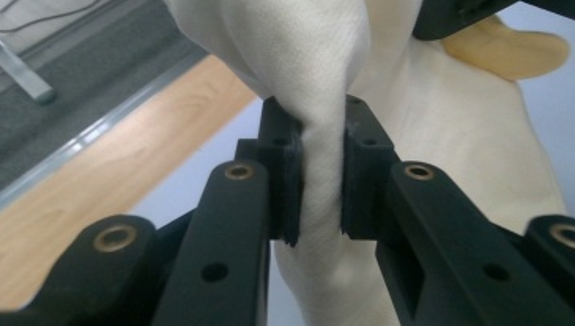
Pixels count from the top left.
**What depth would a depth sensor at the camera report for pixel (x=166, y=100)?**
Its depth is about 35.4 cm.

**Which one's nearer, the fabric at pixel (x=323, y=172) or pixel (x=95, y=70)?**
Looks like the fabric at pixel (x=323, y=172).

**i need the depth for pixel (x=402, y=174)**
7.8 cm from the camera.

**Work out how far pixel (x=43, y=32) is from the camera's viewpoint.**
Roughly 134.8 cm.

